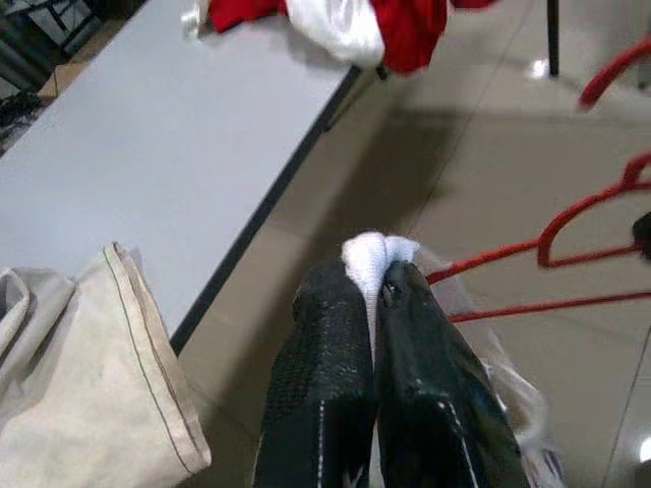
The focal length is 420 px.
Can you tell if the spot at pixel (312, 111) is more than 86 cm away from the camera? Return a boolean.

false

Can you tell if the spot at pixel (192, 207) is more than 76 cm away from the camera? Return a boolean.

false

Can you tell if the spot at pixel (184, 455) is more than 10 cm away from the camera? Return a boolean.

true

Can you tell if the spot at pixel (100, 374) is more than 19 cm away from the camera? Return a boolean.

true

